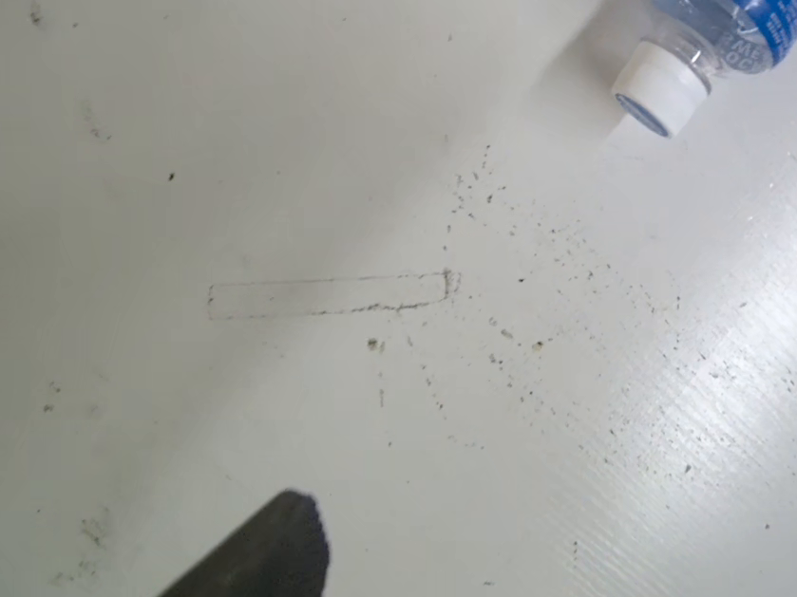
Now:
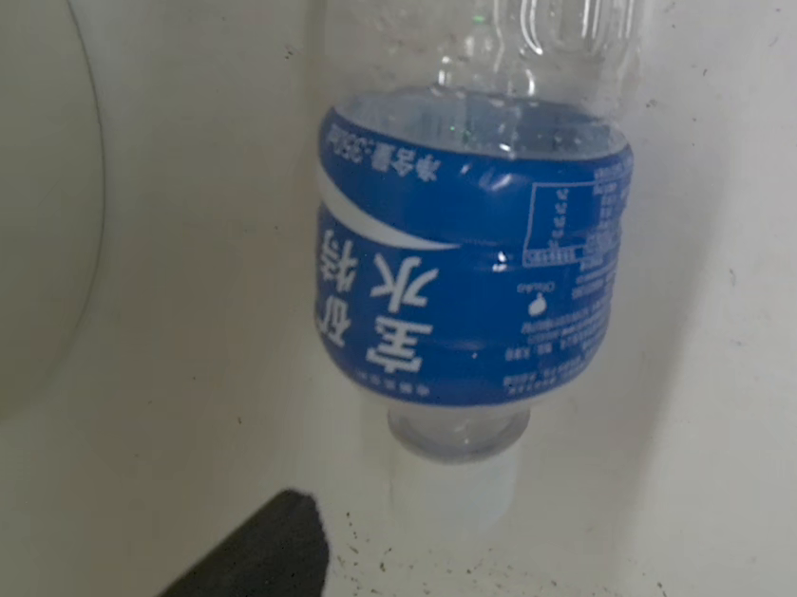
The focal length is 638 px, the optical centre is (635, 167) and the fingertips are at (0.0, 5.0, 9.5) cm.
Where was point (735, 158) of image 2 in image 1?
out of view
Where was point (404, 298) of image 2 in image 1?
out of view
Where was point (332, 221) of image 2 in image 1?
out of view
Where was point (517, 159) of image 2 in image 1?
out of view
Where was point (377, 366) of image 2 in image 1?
out of view
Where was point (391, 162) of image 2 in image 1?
out of view
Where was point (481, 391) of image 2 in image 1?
[757, 16]
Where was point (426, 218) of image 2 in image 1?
out of view
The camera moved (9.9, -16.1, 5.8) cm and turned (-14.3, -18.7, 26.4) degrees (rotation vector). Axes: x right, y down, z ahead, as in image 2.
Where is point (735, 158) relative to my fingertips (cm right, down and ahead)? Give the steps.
In image 1: out of view, so can't triangulate
Depth by eye ≈ 16.2 cm
Right of the camera = (x − centre x) × depth / focal length = (735 − 635) × 16.2 / 638 = 2.5 cm
Down from the camera = (y − centre y) × depth / focal length = (158 − 167) × 16.2 / 638 = -0.2 cm
From the fingertips = (right, down, depth) − fingertips = (2.5, -0.2, 16.2) − (0.0, 5.0, 9.5) = (2.5, -5.2, 6.7) cm
Between the fingers? no
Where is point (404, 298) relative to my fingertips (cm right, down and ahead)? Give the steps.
In image 1: out of view, so can't triangulate
Depth by eye ≈ 11.5 cm
Right of the camera ≈ -4.2 cm
Down from the camera ≈ 2.2 cm
From the fingertips = (right, down, depth) − fingertips = (-4.2, 2.2, 11.5) − (0.0, 5.0, 9.5) = (-4.2, -2.8, 2.0) cm
Between the fingers? no
